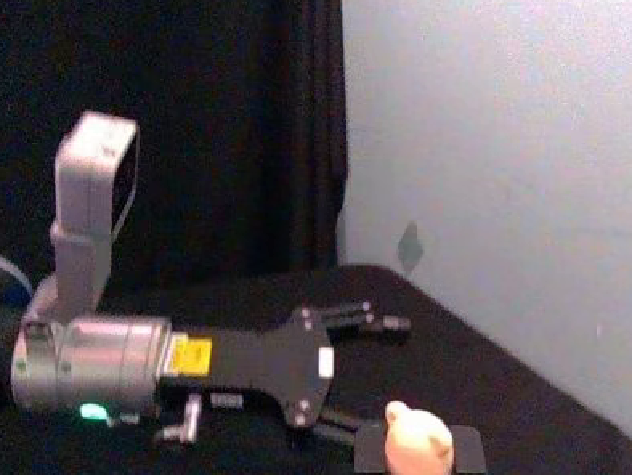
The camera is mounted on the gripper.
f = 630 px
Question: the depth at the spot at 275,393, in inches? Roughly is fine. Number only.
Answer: 14

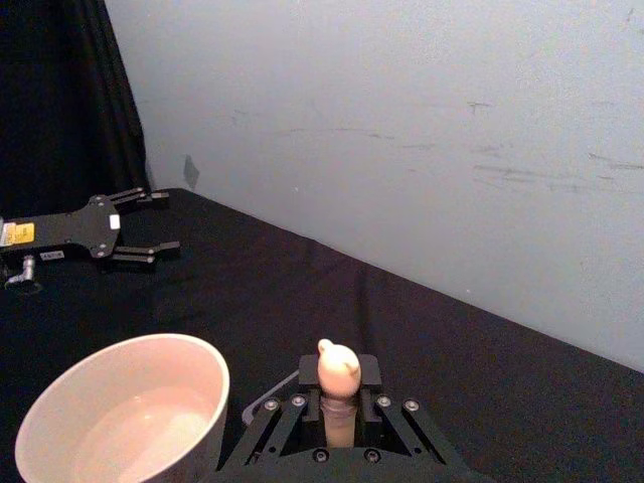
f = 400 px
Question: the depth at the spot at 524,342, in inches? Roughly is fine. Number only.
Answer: 15

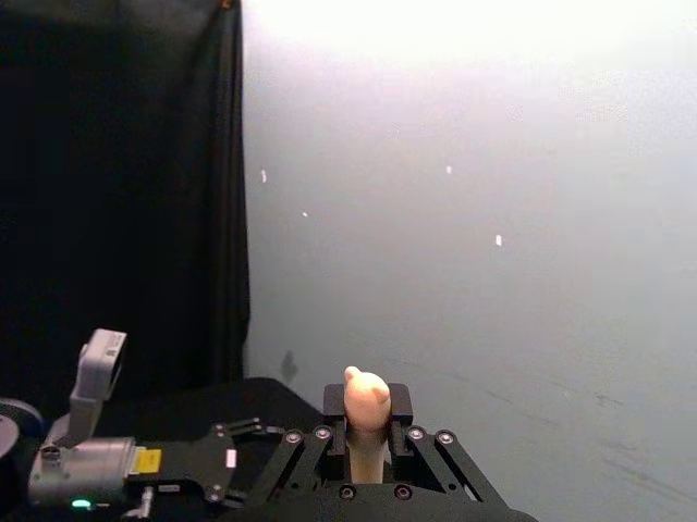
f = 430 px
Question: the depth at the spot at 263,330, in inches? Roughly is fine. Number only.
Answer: 40

